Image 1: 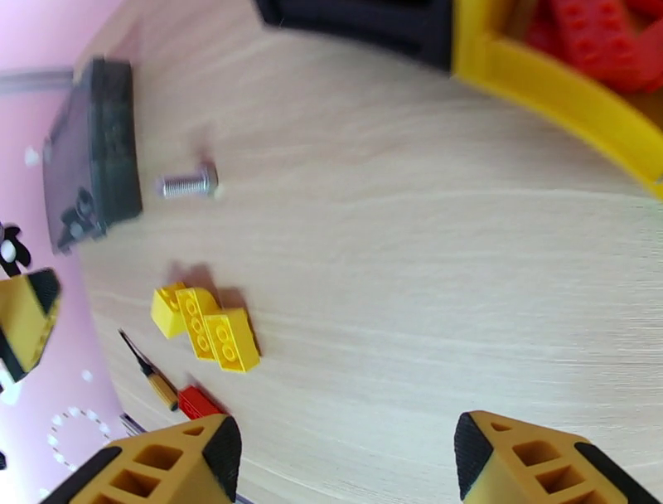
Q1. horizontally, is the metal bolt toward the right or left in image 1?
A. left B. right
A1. A

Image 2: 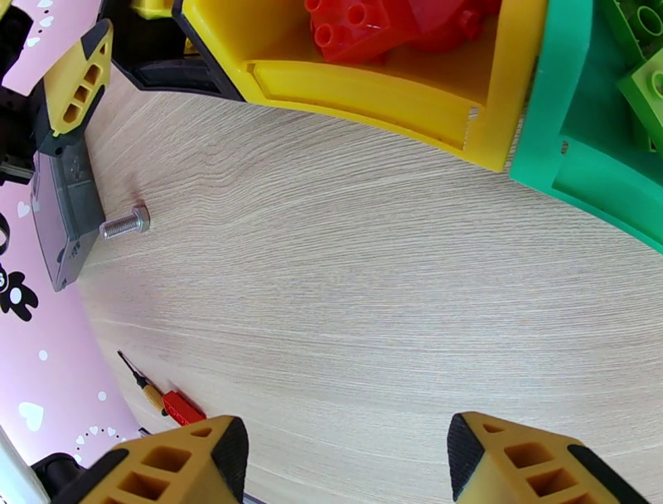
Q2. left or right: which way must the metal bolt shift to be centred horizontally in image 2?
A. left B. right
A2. B

